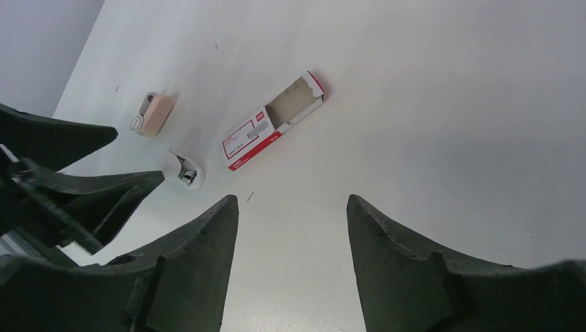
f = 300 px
The direct distance between the surface at (31, 211) and the surface at (364, 273) works out to 9 inches.
The z-distance from the camera to the surface at (571, 162) is 7 inches.
The surface at (125, 25) is at a depth of 23 inches.
From the camera, the surface at (457, 56) is more distant than the surface at (364, 273) by 5 inches.
When the surface at (150, 74) and the surface at (31, 211) are compared by camera distance, the farther is the surface at (150, 74).
